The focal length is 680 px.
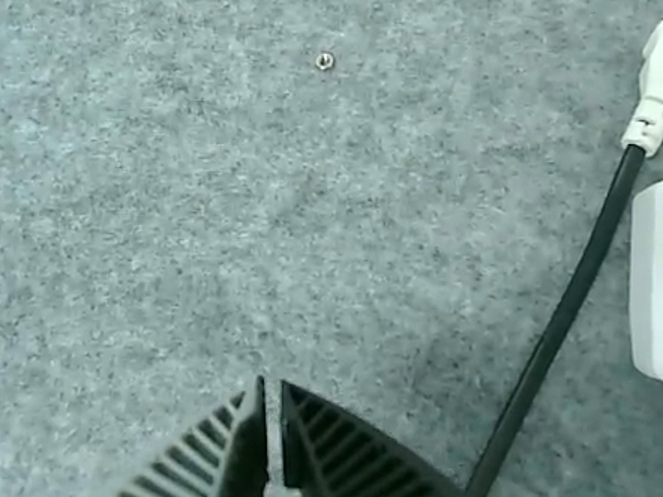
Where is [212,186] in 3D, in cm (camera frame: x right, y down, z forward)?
(-3.5, -1.8, 20.1)

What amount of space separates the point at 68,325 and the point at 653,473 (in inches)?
6.40

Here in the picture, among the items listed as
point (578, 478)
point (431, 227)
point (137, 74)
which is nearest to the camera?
point (578, 478)

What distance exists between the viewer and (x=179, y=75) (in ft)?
0.698

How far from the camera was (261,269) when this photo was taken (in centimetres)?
19.3

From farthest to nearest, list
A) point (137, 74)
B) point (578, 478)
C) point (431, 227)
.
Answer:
1. point (137, 74)
2. point (431, 227)
3. point (578, 478)

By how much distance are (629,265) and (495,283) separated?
0.120 feet

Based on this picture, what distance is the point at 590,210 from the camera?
0.623 feet

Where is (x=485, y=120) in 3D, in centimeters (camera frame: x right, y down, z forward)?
(4.5, -3.7, 20.0)

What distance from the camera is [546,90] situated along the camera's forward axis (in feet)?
0.660

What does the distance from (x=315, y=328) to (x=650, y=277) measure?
86mm

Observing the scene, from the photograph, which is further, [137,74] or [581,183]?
[137,74]

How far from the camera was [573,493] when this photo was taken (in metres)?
0.170

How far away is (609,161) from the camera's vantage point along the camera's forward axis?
0.194 meters

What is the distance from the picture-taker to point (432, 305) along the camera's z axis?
18.6 cm

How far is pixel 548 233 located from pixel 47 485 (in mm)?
153

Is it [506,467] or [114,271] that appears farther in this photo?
[114,271]

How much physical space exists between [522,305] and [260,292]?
73 mm

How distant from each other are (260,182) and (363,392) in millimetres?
68

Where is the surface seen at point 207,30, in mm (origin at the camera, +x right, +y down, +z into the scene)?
(-39, -68, 217)

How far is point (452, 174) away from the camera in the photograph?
196 mm

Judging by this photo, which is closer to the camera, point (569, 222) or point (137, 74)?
point (569, 222)

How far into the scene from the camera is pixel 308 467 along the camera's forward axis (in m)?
0.104
